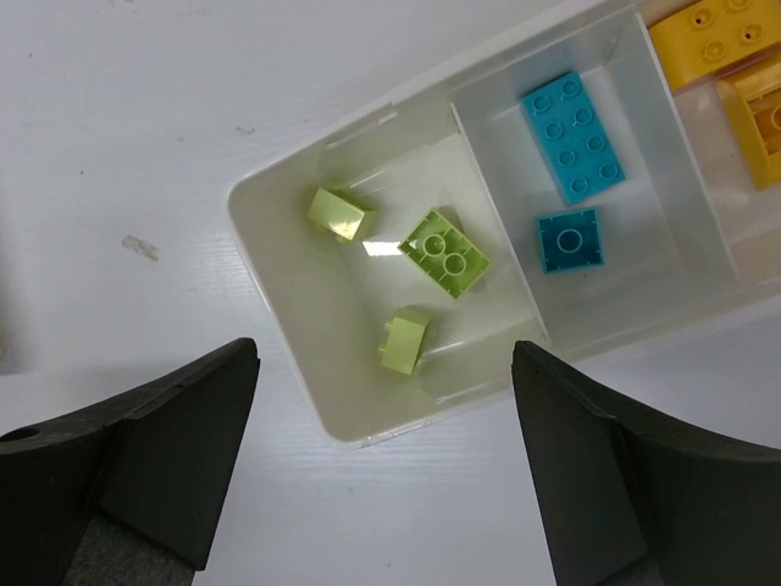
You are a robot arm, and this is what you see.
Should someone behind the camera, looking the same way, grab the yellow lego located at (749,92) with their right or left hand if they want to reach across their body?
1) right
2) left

2

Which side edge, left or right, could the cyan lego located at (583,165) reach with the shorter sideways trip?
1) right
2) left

1

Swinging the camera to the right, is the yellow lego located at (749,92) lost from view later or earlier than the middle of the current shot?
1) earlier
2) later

2

